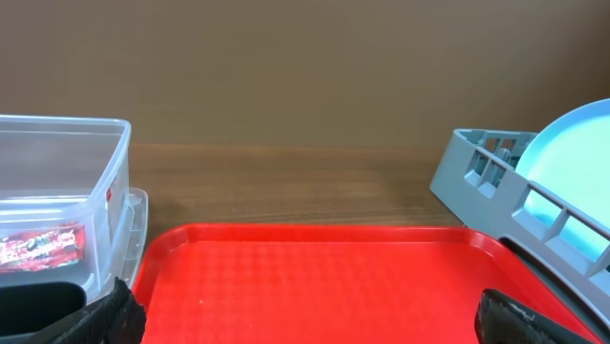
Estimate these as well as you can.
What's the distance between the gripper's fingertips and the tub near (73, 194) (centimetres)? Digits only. 42.1
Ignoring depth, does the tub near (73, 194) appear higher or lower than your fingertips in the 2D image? higher
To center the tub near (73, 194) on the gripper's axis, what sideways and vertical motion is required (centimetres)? 28.0 left / 11.9 down
